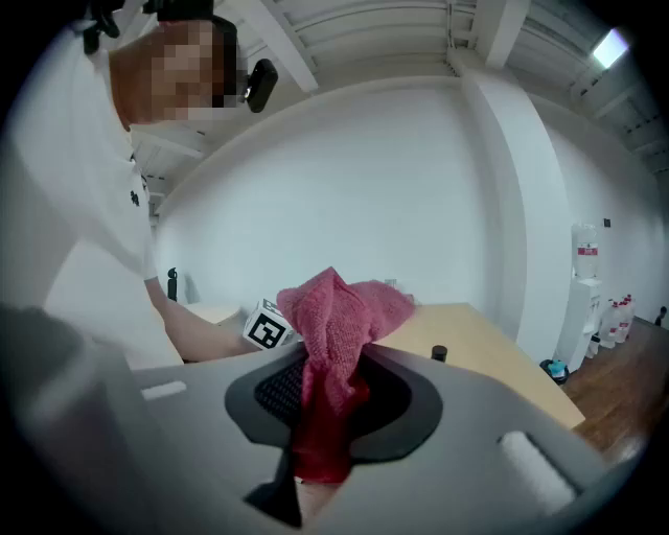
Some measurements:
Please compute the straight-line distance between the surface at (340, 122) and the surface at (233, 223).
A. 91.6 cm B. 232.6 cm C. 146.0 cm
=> C
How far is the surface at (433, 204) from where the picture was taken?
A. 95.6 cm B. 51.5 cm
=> A
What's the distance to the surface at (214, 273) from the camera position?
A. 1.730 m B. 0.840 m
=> A
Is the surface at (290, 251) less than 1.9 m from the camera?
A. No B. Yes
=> B
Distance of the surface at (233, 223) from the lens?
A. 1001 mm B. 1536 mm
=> B
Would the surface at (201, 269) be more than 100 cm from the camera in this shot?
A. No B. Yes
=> B
